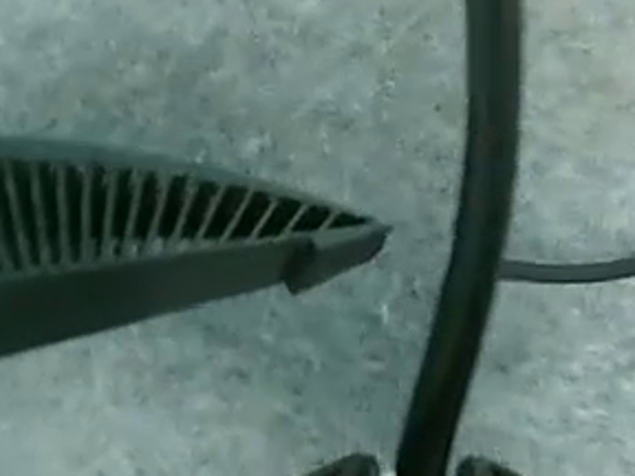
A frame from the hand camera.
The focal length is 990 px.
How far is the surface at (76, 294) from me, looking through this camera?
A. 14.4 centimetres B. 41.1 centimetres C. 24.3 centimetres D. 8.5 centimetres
A
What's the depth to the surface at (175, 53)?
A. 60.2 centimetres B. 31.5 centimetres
B
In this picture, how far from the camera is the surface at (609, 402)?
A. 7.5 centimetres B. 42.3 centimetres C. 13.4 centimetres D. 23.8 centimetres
D
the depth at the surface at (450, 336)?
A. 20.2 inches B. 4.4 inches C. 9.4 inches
B
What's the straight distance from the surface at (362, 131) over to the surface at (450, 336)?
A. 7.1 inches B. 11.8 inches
A
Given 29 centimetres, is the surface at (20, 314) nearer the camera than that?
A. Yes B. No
A
